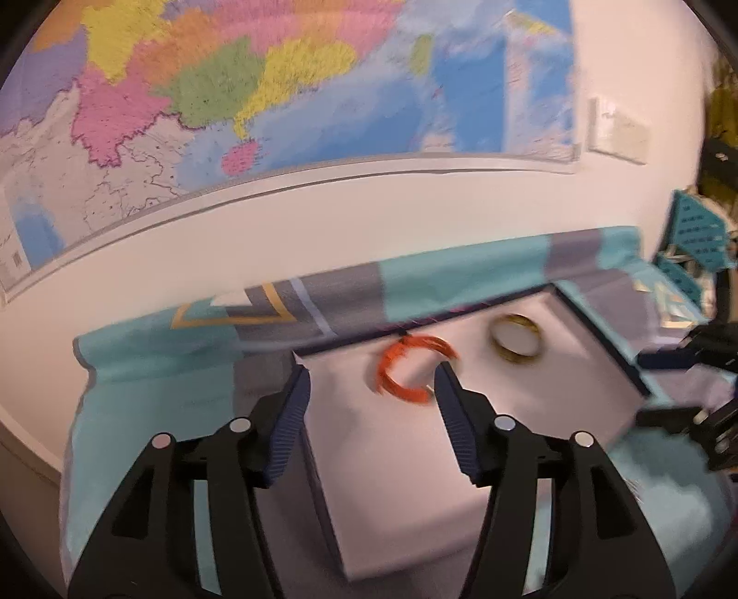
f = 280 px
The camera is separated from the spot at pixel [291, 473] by 17.4 cm.
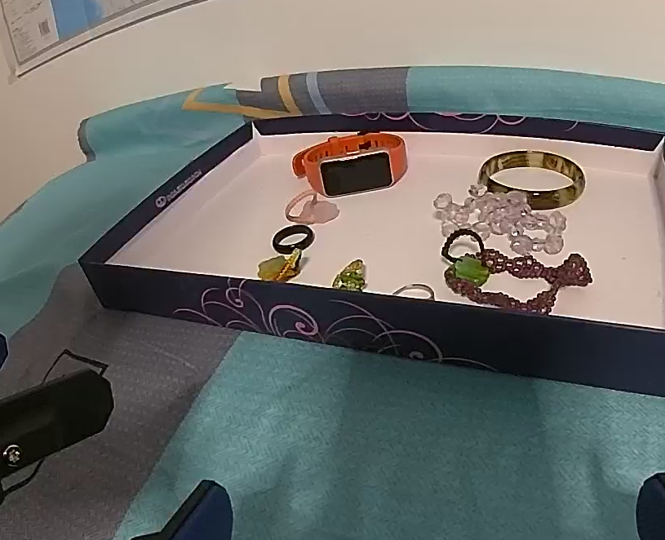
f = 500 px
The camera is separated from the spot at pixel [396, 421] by 16.4 cm.
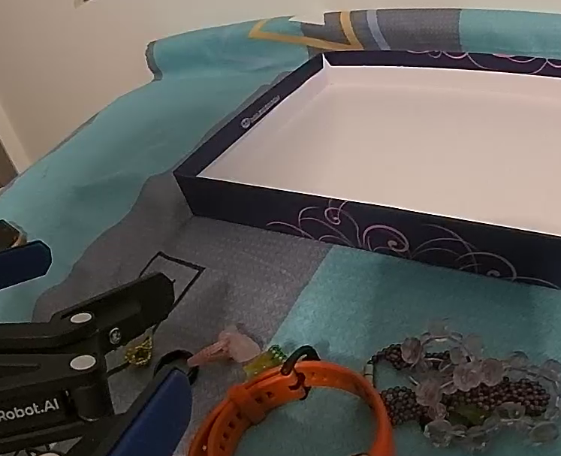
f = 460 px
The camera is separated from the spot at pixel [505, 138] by 25.5 cm.
